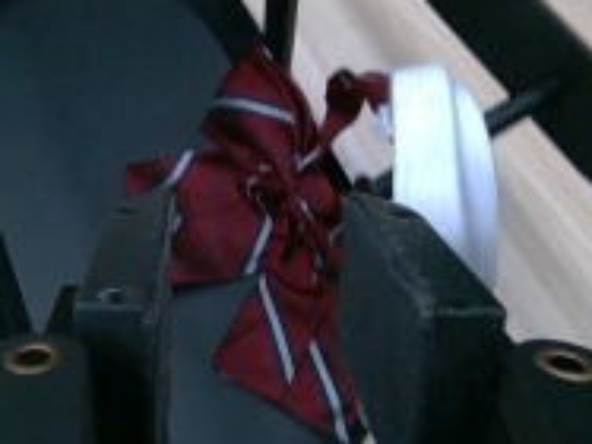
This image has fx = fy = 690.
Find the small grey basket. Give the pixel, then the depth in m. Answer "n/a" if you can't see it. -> n/a
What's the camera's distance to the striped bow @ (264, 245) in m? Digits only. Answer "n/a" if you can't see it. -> 0.297
